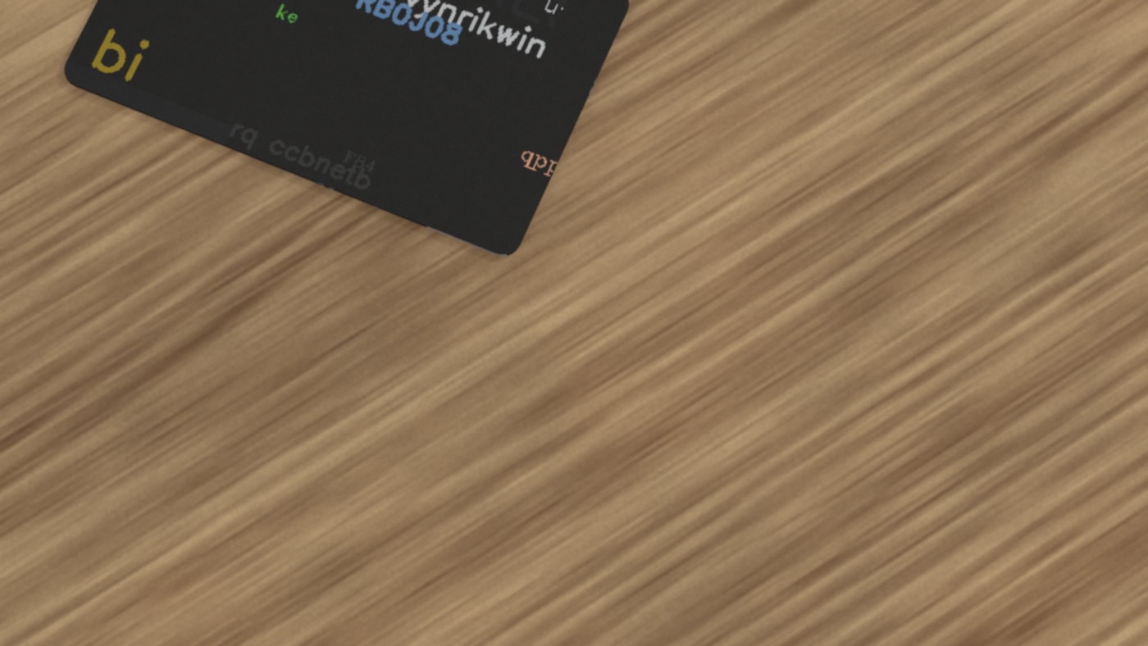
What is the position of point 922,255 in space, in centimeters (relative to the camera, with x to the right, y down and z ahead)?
(6.0, -1.2, 58.7)

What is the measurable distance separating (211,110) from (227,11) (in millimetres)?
19

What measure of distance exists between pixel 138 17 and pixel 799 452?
0.455 feet

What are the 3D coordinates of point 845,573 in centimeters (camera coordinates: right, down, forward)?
(4.5, 4.1, 56.9)

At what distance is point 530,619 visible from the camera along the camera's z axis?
0.566 meters

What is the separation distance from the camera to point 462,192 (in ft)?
1.936

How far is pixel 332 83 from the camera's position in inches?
23.49

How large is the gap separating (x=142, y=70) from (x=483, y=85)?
2.34 inches

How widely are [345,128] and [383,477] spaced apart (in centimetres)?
6.3

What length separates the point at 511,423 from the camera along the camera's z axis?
0.577m

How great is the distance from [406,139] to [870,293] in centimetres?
8.4

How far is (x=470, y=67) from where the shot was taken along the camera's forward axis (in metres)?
0.598

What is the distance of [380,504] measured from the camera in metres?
0.573

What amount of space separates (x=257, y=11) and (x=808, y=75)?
0.318 feet

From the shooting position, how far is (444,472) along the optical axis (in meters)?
0.575

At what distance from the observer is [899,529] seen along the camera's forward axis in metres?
0.572

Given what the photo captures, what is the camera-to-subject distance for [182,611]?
56.7cm

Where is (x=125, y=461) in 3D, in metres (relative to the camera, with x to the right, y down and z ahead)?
(-0.075, 0.023, 0.575)
